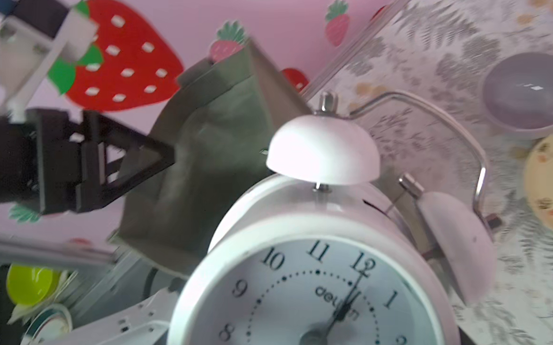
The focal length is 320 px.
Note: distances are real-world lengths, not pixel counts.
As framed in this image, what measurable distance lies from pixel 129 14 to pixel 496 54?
1.843ft

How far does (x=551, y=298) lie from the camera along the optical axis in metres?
0.340

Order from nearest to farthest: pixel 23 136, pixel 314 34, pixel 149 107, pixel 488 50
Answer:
pixel 23 136, pixel 488 50, pixel 149 107, pixel 314 34

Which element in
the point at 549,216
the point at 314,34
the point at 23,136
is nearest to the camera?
the point at 23,136

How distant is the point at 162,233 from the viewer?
0.344 meters

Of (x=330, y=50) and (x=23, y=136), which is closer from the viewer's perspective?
(x=23, y=136)

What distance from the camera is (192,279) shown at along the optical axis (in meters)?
0.080

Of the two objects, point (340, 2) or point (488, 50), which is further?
point (340, 2)

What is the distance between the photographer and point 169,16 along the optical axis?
499 mm

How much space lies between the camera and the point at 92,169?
0.236 meters

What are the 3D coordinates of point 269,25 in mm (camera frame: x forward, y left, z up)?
(578, 10, 250)

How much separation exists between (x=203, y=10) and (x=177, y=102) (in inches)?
10.36

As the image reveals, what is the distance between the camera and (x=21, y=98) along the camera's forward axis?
22.9cm

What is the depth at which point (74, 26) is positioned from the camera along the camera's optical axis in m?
0.256

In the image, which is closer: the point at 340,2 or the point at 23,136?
the point at 23,136

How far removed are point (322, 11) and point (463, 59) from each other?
0.275 m

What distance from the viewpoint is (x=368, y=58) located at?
601 millimetres

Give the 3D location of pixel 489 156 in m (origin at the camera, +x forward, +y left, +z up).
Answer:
(0.425, -0.309, 0.021)

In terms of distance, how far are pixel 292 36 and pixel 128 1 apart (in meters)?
0.282

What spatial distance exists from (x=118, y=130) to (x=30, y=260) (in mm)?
540

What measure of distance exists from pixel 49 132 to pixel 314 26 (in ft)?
1.711

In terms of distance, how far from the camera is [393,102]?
0.539 meters

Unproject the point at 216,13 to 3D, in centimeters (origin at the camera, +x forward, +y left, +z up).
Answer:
(52.5, 9.4, 24.0)
